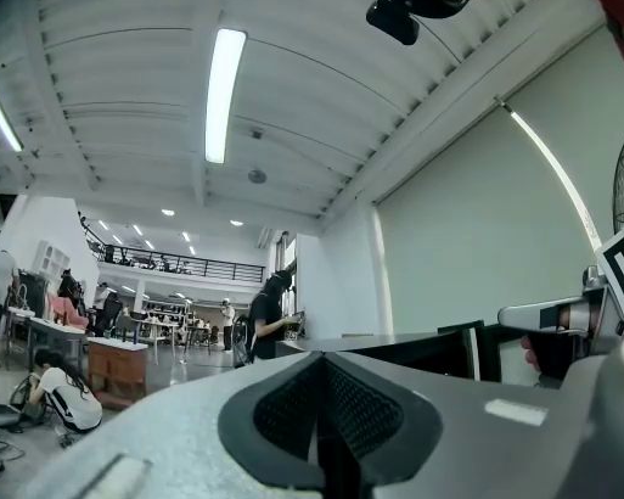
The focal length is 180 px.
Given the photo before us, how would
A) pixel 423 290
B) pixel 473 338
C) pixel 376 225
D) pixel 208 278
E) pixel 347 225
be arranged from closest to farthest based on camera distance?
1. pixel 473 338
2. pixel 423 290
3. pixel 376 225
4. pixel 347 225
5. pixel 208 278

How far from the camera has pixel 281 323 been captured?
1394mm

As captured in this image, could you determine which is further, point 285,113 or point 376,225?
point 376,225

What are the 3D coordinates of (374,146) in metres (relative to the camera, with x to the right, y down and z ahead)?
(0.689, -1.177, 1.891)

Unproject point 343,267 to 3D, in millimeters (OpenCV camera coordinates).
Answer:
(417, 230, 2380)

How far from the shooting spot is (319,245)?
3186 millimetres

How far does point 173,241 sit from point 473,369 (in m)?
5.485

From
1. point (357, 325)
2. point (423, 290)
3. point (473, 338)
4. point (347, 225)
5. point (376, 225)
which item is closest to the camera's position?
point (473, 338)

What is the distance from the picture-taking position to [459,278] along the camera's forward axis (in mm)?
1198

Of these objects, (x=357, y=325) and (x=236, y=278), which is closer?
(x=357, y=325)

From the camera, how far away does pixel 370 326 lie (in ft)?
5.616

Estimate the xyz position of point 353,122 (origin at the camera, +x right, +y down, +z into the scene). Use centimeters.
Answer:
(40.2, -128.7, 164.0)

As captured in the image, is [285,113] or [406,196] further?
[406,196]

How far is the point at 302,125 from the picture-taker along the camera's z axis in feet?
5.533

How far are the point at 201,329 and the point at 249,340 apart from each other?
3.720 meters

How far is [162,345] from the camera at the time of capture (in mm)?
3789

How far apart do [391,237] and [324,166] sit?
118.3 cm

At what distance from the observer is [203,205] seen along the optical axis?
2.468 m

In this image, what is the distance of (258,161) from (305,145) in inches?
23.71

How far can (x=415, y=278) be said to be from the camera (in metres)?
1.581

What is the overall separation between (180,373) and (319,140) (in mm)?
3742

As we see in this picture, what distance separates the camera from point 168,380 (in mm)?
1756

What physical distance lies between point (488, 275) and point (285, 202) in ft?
8.681
